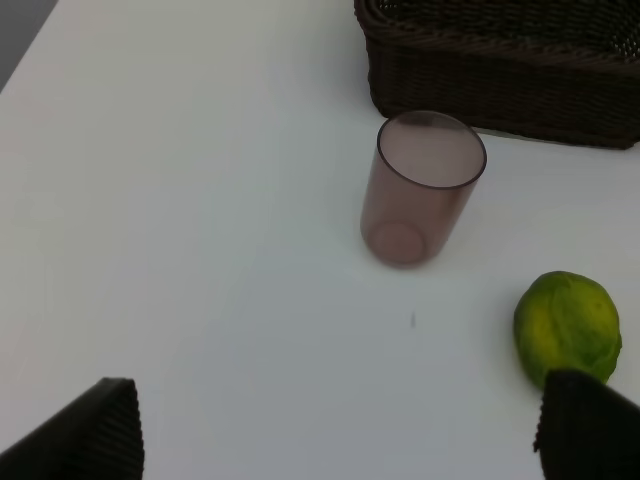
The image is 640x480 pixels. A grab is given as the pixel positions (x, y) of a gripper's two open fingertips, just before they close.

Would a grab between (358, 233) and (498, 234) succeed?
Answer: No

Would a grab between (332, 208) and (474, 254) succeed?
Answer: No

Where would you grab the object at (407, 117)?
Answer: [[354, 158], [488, 202]]

